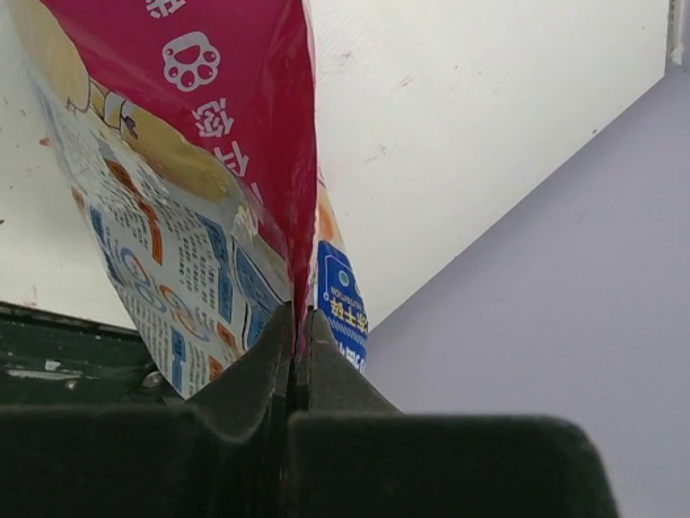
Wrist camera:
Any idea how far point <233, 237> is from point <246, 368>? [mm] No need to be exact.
87 mm
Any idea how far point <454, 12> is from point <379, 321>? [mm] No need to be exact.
531 mm
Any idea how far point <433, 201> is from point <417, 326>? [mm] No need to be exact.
280 mm
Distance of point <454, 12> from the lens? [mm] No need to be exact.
471 mm
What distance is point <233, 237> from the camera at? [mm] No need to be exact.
176 mm
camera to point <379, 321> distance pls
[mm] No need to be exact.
882 mm
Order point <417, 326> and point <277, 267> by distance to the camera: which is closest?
Point <277, 267>
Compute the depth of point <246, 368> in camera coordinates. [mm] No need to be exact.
96 mm
